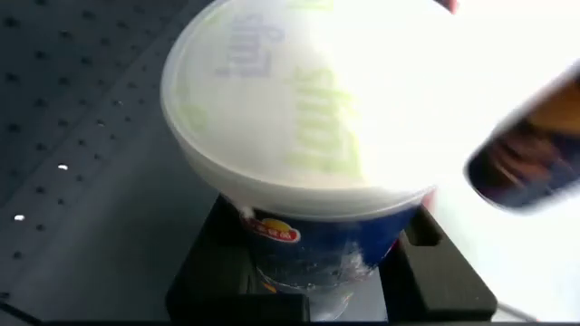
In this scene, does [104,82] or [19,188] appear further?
[104,82]

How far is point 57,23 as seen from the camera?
226 mm

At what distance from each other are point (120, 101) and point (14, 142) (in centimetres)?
9.9

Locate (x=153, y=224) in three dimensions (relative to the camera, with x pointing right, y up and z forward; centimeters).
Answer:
(-11.9, -4.7, 26.5)

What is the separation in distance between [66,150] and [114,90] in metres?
0.073

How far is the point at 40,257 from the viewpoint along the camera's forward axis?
0.253 m

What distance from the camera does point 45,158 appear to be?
0.799ft

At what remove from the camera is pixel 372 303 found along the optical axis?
22.6 cm

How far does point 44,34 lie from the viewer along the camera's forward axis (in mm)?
220

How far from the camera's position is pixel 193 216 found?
0.266 meters

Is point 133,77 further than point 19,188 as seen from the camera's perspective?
Yes

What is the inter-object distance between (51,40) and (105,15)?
56mm

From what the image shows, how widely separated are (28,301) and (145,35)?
0.259 metres

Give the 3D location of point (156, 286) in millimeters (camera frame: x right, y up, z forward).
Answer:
(-105, -91, 238)

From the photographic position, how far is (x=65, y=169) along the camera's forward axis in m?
0.262

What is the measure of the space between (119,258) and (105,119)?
0.133 metres

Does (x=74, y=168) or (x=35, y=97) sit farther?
(x=74, y=168)

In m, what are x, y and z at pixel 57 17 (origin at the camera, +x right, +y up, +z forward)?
(-0.174, 0.116, 0.225)

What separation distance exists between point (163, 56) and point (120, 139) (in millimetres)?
109

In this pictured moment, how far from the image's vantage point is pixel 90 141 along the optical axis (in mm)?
279

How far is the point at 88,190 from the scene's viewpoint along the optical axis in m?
0.283
